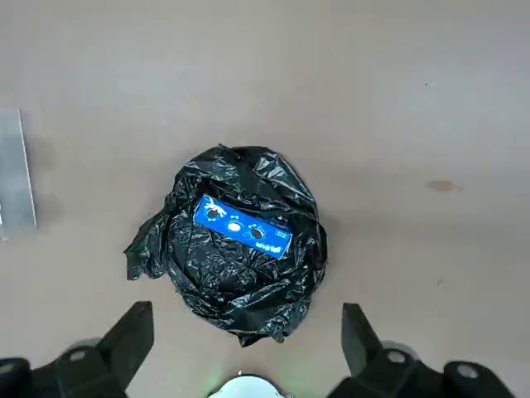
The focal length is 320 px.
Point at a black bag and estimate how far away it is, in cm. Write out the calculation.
Position in the image: (249, 293)
Opposite edges: (167, 195), (318, 284)
Span in the image = sqrt((318 - 167)**2 + (284 - 195)**2) = 175 px
Real span ~ 33.2 cm
Depth = focal length * real span / span in the image = 320 * 33.2 / 175 = 60.7 cm
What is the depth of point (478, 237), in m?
0.644
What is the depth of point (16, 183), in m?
0.621
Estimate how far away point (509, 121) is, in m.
0.590
